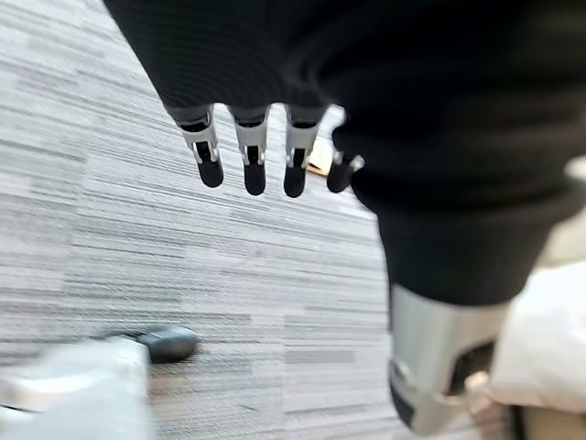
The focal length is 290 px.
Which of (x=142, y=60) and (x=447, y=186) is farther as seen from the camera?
(x=142, y=60)

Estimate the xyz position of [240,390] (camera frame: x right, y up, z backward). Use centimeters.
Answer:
(-11.8, -31.1, -57.7)

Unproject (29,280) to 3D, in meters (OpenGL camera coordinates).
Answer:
(-0.436, -0.071, -0.463)

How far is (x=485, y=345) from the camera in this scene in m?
0.064

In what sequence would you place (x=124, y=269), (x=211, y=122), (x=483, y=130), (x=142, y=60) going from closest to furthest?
(x=483, y=130)
(x=142, y=60)
(x=211, y=122)
(x=124, y=269)

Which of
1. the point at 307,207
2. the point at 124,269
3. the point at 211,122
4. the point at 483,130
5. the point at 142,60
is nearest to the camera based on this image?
the point at 483,130

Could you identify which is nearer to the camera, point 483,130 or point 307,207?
point 483,130

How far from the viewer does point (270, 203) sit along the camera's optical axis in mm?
685

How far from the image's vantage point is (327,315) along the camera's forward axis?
69.8cm

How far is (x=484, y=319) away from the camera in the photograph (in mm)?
60

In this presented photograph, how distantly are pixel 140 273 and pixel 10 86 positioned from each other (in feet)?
1.330

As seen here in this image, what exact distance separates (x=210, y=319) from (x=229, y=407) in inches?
6.83

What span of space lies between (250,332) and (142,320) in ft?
0.677

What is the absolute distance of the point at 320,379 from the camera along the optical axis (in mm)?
659

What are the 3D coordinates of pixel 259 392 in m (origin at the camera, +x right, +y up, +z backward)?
(-0.081, -0.323, -0.593)

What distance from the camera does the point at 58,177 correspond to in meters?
0.507

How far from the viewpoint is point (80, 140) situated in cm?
53.4

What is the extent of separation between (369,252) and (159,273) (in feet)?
1.732

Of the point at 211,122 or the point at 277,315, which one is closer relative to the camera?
the point at 211,122

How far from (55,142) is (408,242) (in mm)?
671

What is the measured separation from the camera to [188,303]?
56.3cm

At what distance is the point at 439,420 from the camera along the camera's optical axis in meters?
0.079

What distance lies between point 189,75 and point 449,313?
8.8cm
